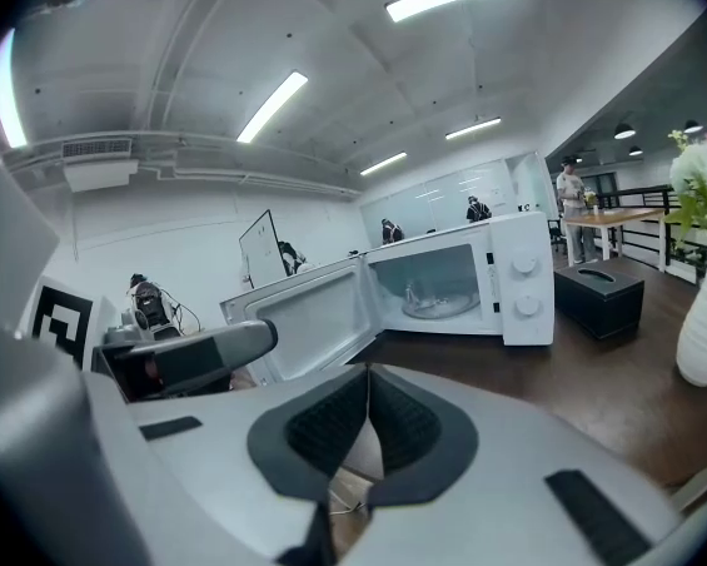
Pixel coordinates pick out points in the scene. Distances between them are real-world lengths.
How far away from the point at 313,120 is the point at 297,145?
805 mm

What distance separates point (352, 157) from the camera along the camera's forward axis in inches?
182.49

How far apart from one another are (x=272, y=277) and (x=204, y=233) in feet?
5.53

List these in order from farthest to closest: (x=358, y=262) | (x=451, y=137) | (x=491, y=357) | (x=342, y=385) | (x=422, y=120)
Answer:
(x=422, y=120) > (x=451, y=137) > (x=358, y=262) > (x=491, y=357) > (x=342, y=385)

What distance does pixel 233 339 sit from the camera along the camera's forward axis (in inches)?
4.14

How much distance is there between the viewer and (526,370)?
23.4 centimetres

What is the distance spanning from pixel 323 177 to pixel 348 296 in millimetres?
4751

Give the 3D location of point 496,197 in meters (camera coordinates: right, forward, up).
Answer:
(3.524, 3.669, 2.117)

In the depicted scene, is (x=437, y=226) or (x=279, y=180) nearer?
(x=279, y=180)

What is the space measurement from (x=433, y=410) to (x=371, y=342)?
482 millimetres

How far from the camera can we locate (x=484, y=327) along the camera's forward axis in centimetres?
35.1

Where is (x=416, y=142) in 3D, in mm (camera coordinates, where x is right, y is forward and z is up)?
(1705, 4323, 3955)

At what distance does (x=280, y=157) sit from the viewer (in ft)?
11.24

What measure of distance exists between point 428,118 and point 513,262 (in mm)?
5379

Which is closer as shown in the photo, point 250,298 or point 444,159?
point 250,298

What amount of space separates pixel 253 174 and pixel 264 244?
167.8 cm

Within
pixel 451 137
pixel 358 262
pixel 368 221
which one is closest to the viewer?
pixel 358 262

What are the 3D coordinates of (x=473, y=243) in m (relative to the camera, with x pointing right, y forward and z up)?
(0.232, 0.318, 0.075)

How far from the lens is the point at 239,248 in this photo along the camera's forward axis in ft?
10.16

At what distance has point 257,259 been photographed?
241.7 cm

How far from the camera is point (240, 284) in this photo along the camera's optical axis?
305.0cm

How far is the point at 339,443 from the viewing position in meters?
0.08

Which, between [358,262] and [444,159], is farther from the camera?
[444,159]
